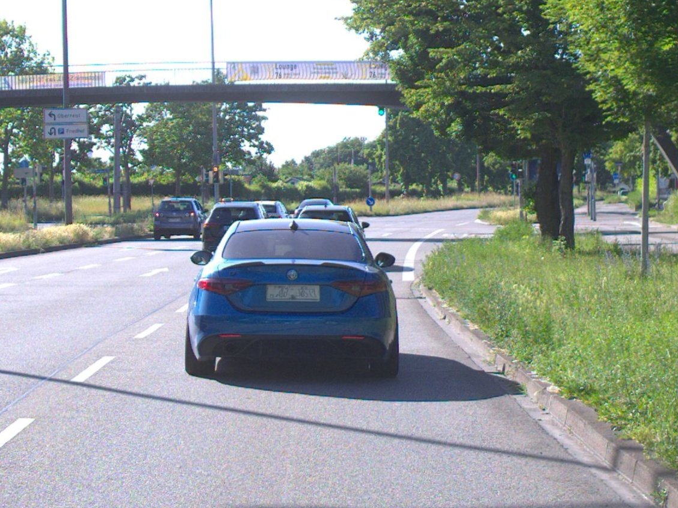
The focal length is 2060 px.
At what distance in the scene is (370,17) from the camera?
44879 millimetres

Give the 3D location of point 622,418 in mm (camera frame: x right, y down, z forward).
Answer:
(1828, 1054, 13361)

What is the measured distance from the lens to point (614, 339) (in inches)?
699

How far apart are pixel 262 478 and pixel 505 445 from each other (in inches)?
89.8

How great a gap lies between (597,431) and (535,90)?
1237 inches

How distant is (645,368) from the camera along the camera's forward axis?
15.7 meters

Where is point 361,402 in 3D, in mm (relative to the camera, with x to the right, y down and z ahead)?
(181, 1165, 16302)

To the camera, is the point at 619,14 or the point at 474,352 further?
the point at 619,14

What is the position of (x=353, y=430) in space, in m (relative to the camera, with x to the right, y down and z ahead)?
(0.10, 1.22, 14.27)

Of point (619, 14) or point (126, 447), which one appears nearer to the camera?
point (126, 447)

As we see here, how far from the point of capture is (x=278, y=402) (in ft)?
52.9

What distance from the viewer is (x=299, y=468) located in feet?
40.2

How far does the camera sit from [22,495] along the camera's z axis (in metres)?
10.9

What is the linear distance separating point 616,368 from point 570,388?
40 centimetres

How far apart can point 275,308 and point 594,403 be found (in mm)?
3246

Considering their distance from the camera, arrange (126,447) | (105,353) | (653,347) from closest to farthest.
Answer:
(126,447) < (653,347) < (105,353)

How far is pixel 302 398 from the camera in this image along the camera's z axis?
1654 centimetres

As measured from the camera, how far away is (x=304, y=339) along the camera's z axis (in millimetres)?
16924

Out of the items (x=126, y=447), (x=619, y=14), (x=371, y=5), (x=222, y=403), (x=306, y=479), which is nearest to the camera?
(x=306, y=479)

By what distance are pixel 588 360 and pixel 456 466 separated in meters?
5.00

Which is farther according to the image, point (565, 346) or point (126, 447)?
point (565, 346)

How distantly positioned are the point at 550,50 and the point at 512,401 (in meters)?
27.3

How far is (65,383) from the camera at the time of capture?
1736 centimetres
